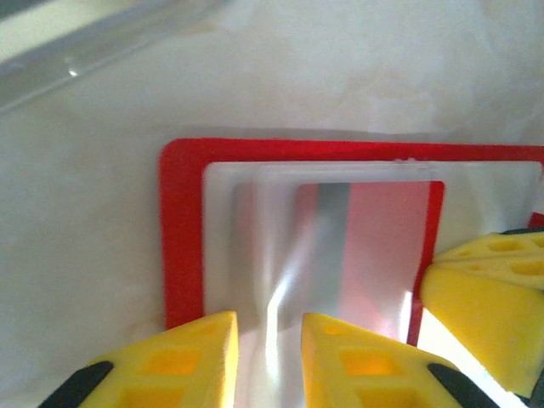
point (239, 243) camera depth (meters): 0.09
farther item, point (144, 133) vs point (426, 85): point (426, 85)
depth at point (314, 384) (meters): 0.07
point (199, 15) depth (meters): 0.08
